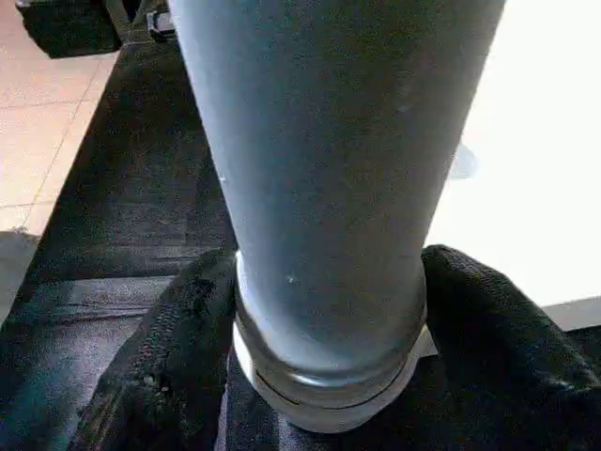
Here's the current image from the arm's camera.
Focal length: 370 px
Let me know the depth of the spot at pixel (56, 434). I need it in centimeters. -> The camera is 14.8 cm from the spot at pixel (56, 434).
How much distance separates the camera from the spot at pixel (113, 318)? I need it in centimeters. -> Roughly 17.6 cm from the viewpoint.
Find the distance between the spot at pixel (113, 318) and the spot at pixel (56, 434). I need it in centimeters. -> It's about 4.9 cm.
